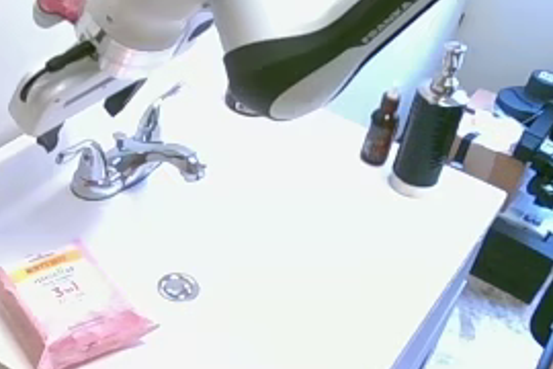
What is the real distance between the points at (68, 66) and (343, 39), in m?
0.23
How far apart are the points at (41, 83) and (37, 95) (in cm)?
1.9
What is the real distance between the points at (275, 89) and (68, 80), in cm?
18.2
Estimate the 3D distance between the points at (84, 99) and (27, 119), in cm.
5.5
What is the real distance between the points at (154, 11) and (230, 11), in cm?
6.0
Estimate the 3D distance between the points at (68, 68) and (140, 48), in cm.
6.6
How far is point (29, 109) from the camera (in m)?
0.69
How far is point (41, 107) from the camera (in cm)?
68.0
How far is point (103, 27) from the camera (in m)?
0.65
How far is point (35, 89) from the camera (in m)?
0.66
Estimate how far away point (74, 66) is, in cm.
67.7
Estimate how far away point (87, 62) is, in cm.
68.7
